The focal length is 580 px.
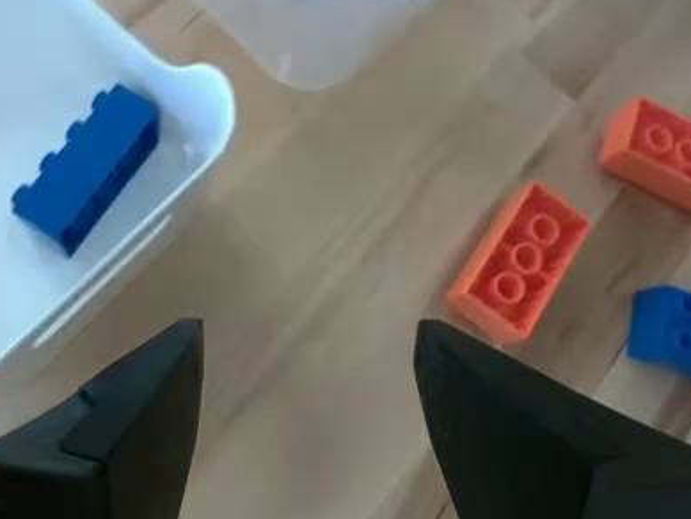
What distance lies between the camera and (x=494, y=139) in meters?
0.289

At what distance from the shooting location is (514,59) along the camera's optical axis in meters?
0.303

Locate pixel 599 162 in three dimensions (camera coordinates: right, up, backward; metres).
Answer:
(0.122, 0.047, -0.298)

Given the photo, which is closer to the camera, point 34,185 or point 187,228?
point 34,185

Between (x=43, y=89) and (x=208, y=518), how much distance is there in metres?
0.191

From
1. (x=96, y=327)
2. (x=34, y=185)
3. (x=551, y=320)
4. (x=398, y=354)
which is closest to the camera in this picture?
(x=34, y=185)

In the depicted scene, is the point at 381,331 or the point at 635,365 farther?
the point at 635,365

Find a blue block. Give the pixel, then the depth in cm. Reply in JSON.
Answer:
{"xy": [86, 167], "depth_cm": 20.1}

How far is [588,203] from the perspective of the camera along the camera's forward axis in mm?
293

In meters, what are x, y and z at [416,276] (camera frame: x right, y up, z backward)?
(0.030, -0.007, -0.262)

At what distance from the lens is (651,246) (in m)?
0.297

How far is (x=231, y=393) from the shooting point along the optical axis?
230mm

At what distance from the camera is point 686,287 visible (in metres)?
0.296

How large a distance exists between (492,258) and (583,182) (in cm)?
7.5

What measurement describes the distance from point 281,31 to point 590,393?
8.12 inches

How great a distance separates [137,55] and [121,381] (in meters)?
0.158

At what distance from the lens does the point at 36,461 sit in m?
0.054

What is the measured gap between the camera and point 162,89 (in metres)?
0.205
